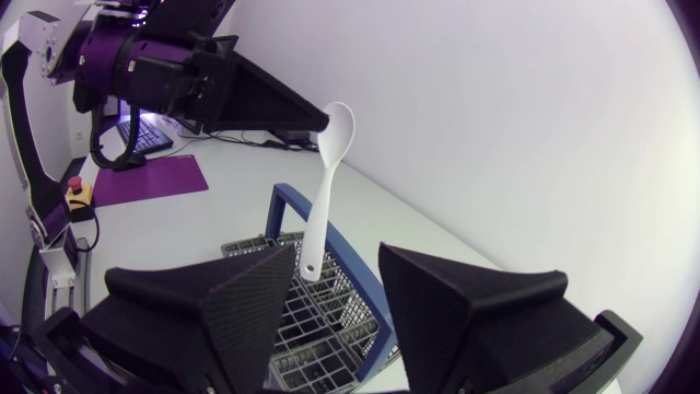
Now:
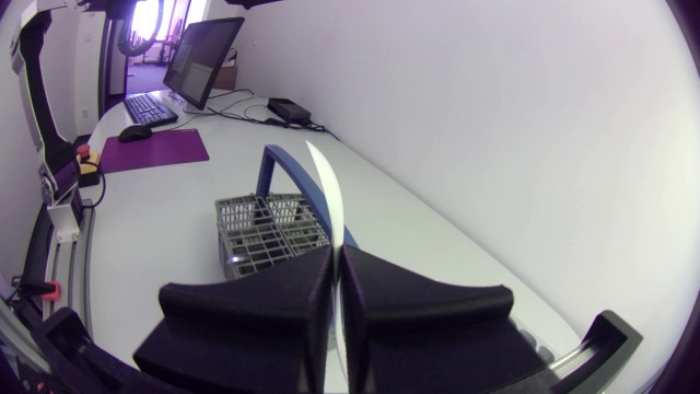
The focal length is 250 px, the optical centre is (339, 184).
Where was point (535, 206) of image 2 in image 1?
[546, 218]
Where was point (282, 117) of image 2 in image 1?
[281, 139]
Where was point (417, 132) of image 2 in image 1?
[422, 150]
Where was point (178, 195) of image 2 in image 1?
[178, 231]
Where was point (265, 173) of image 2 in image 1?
[275, 214]
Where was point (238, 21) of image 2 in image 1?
[232, 39]
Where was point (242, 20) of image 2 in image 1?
[236, 38]
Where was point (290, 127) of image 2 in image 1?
[289, 149]
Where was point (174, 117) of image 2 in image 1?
[169, 143]
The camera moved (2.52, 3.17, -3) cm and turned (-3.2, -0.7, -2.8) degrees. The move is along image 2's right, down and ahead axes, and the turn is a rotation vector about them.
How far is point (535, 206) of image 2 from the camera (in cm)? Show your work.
Match in image 1: (546, 218)
Lens distortion: too large to triangulate
Depth by eye ≈ 51.5 cm
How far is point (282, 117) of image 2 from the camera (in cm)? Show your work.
Match in image 1: (281, 139)
Lens distortion: small
With the camera's turn undone = (281, 139) rotated by (3.2, 0.7, 2.8) degrees = (286, 122)
Shift in y = 122 - 117 = 5 px, too small to triangulate
Depth by eye ≈ 109.6 cm
